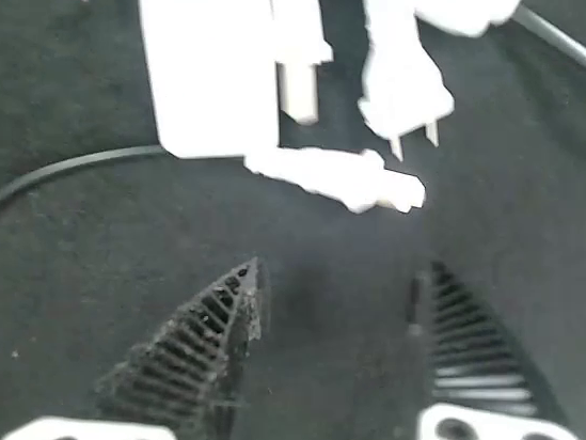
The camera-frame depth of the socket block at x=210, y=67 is 12.4 cm.
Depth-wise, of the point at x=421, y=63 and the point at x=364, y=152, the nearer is the point at x=421, y=63.
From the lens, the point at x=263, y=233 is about 16.9 cm away.
